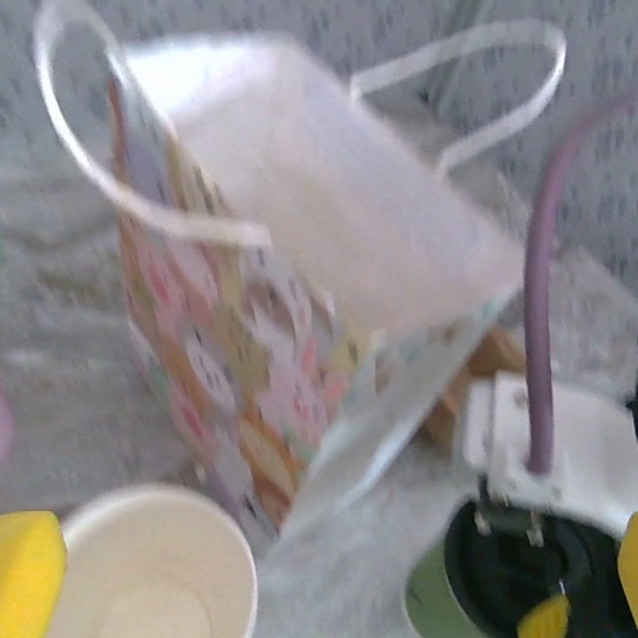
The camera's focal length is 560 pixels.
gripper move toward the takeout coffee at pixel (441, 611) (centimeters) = right 6 / down 20 / forward 15
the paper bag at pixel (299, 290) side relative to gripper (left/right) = left
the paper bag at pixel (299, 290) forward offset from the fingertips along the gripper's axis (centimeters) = 14
